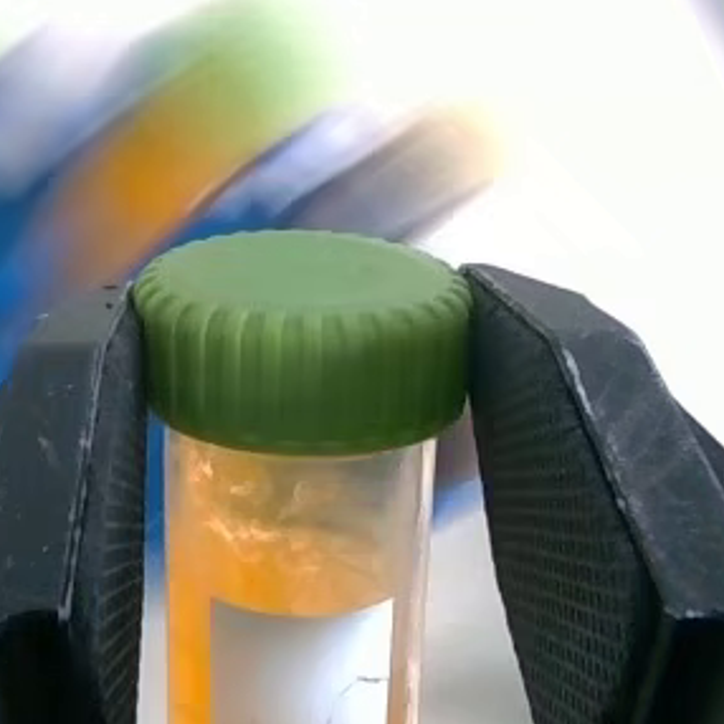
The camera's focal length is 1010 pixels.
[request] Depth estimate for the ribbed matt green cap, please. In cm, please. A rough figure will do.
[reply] 9 centimetres
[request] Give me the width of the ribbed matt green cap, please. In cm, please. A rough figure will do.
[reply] 3 centimetres
